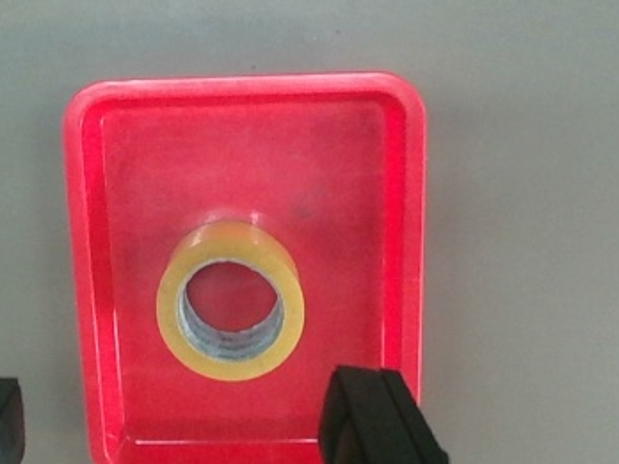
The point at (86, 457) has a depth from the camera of 0.60 metres.
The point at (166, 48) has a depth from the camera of 0.51 metres.
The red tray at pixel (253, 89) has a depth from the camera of 0.50 metres.
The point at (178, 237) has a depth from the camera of 0.55 metres.
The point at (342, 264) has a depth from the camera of 0.56 metres.
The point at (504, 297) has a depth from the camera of 0.58 metres.
